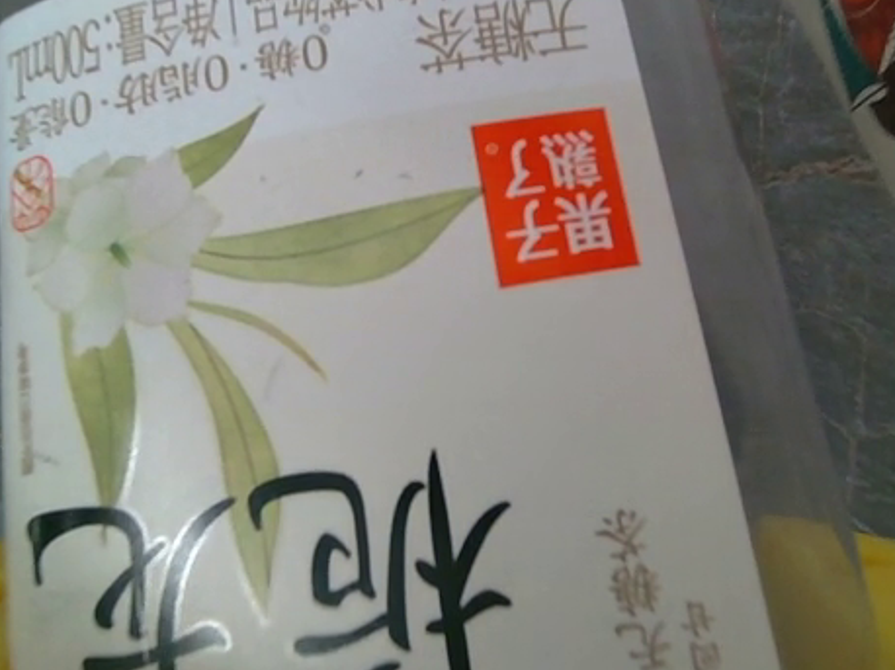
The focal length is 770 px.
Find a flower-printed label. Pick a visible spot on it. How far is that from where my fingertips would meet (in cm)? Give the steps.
Where the fingertips would meet: pixel (481, 548), depth ≈ 9.3 cm
Flower-printed label: pixel (368, 461), depth ≈ 5.4 cm
Ahead = object depth - fingertip depth = 5.4 - 9.3 = -3.9 cm
Right of the fingertips ≈ -0.8 cm
Down from the fingertips ≈ -2.1 cm
Straight-line distance = sqrt(ahead^2 + right^2 + down^2) = sqrt((-3.9)^2 + (-0.8)^2 + (-2.1)^2) = 4.5 cm
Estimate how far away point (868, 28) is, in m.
0.087
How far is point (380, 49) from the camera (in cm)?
6.0
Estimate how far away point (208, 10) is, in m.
0.062
